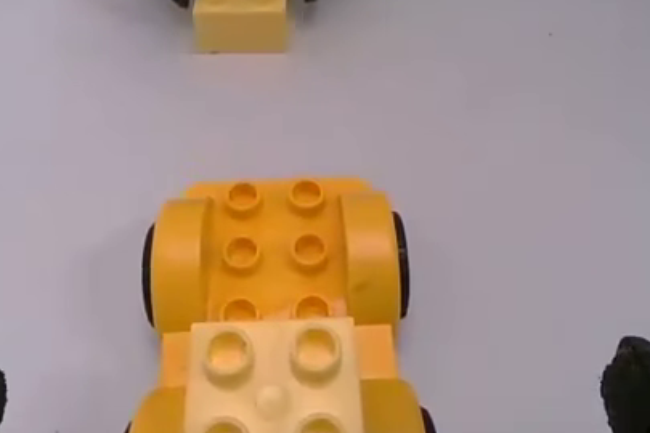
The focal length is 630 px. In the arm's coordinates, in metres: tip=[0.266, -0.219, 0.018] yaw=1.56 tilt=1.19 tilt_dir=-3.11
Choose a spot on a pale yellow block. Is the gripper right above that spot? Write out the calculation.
Pale yellow block: pixel (270, 428)
Spot straight below the gripper: (309, 417)
Offset right in the picture ≈ -0.007 m
Offset up in the picture ≈ -0.002 m
Picture right, in the arm's axes = (cos(yaw), sin(yaw)) = (cos(1.56), sin(1.56)) = (0.011, 1.000)
Picture up, in the arm's axes = (-sin(yaw), cos(yaw)) = (-1.000, 0.011)
Move = offset right · picture right + offset up · picture up = -0.007 · (0.011, 1.000) + (-0.002) · (-1.000, 0.011) = (0.002, -0.007) m
New position = tip + move = (0.266, -0.219) + (0.002, -0.007) = (0.268, -0.226) m
Length of the move = √(0.002² + (-0.007)²) = 0.007 m
Lined up (within 0.02 m)? 0.007 < 0.02, so yes
